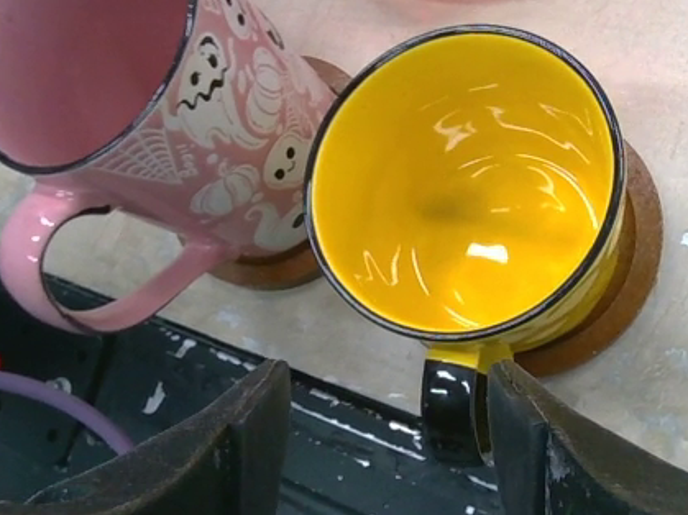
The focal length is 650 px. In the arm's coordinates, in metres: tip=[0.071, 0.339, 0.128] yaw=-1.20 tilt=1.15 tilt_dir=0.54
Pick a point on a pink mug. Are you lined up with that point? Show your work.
Pink mug: pixel (128, 81)
Spot straight below the gripper: (428, 387)
Error right in the image ≈ -0.111 m
Error up in the image ≈ 0.117 m
Image right, in the arm's axes = (cos(yaw), sin(yaw)) = (cos(-1.20), sin(-1.20)) = (0.362, -0.932)
Image up, in the arm's axes = (-sin(yaw), cos(yaw)) = (0.932, 0.362)
Move = error right × image right + error up × image up = -0.111 × (0.362, -0.932) + 0.117 × (0.932, 0.362) = (0.069, 0.146) m
Goal = tip + move = (0.071, 0.339) + (0.069, 0.146) = (0.140, 0.485) m
Distance to move = √(0.069² + 0.146²) = 0.161 m
Lined up (within 0.02 m)? 0.161 ≥ 0.02, so no
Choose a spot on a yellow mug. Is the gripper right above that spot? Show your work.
Yellow mug: pixel (468, 199)
Spot straight below the gripper: (428, 387)
Error right in the image ≈ 0.003 m
Error up in the image ≈ 0.073 m
Image right, in the arm's axes = (cos(yaw), sin(yaw)) = (cos(-1.20), sin(-1.20)) = (0.362, -0.932)
Image up, in the arm's axes = (-sin(yaw), cos(yaw)) = (0.932, 0.362)
Move = error right × image right + error up × image up = 0.003 × (0.362, -0.932) + 0.073 × (0.932, 0.362) = (0.069, 0.024) m
Goal = tip + move = (0.071, 0.339) + (0.069, 0.024) = (0.140, 0.363) m
Distance to move = √(0.069² + 0.024²) = 0.073 m
Lined up (within 0.02 m)? 0.073 ≥ 0.02, so no
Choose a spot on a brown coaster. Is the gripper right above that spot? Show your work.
Brown coaster: pixel (639, 245)
Spot straight below the gripper: (428, 387)
Error right in the image ≈ 0.059 m
Error up in the image ≈ 0.056 m
Image right, in the arm's axes = (cos(yaw), sin(yaw)) = (cos(-1.20), sin(-1.20)) = (0.362, -0.932)
Image up, in the arm's axes = (-sin(yaw), cos(yaw)) = (0.932, 0.362)
Move = error right × image right + error up × image up = 0.059 × (0.362, -0.932) + 0.056 × (0.932, 0.362) = (0.074, -0.035) m
Goal = tip + move = (0.071, 0.339) + (0.074, -0.035) = (0.145, 0.304) m
Distance to move = √(0.074² + (-0.035)²) = 0.082 m
Lined up (within 0.02 m)? 0.082 ≥ 0.02, so no
